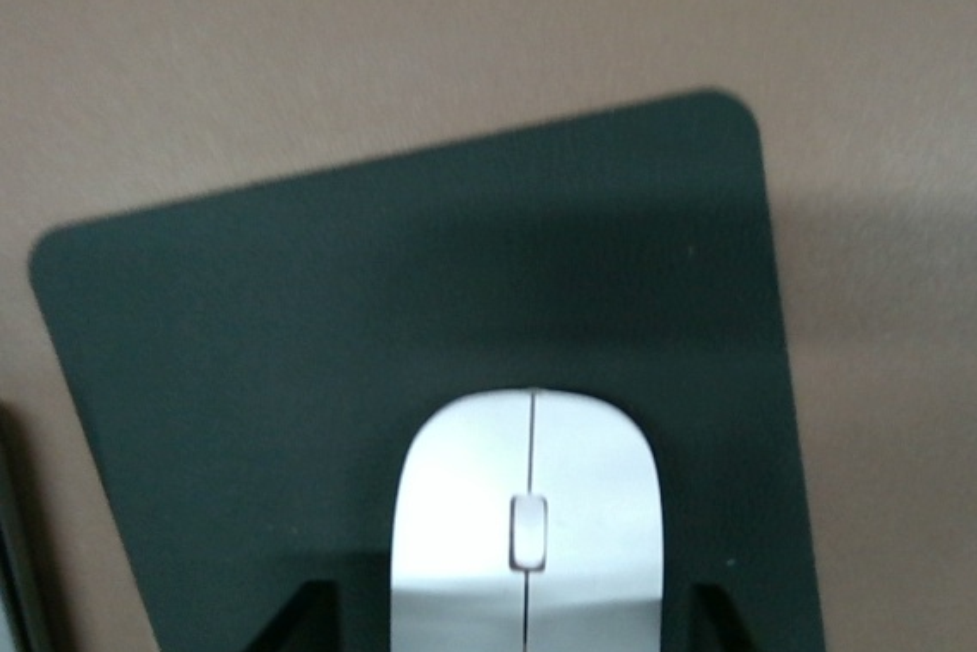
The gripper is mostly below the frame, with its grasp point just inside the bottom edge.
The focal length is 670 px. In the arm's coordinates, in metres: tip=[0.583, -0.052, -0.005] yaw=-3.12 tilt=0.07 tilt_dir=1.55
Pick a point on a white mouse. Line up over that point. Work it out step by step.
White mouse: pixel (527, 575)
Spot straight below the gripper: (513, 627)
Gap right in the image ≈ 0.006 m
Gap up in the image ≈ 0.027 m
Image right, in the arm's axes = (cos(yaw), sin(yaw)) = (cos(-3.12), sin(-3.12)) = (-1.000, -0.022)
Image up, in the arm's axes = (-sin(yaw), cos(yaw)) = (0.022, -1.000)
Move = gap right * image right + gap up * image up = 0.006 * (-1.000, -0.022) + 0.027 * (0.022, -1.000) = (-0.005, -0.027) m
Target = tip + move = (0.583, -0.052) + (-0.005, -0.027) = (0.578, -0.079) m
Distance to move = sqrt((-0.005)^2 + (-0.027)^2) = 0.027 m
Lined up already (within 0.02 m)? 0.027 >= 0.02, so no
